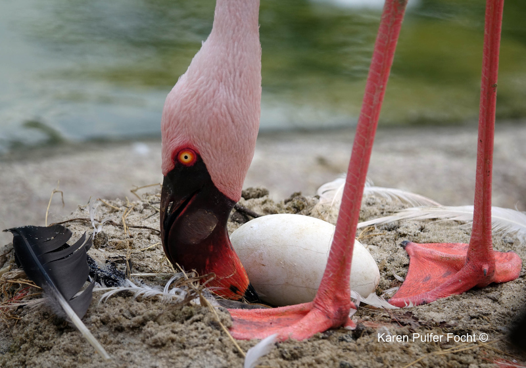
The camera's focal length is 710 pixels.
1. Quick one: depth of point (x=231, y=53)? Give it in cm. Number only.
32.3
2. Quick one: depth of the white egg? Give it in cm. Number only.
35.8
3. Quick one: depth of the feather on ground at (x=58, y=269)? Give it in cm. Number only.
33.0
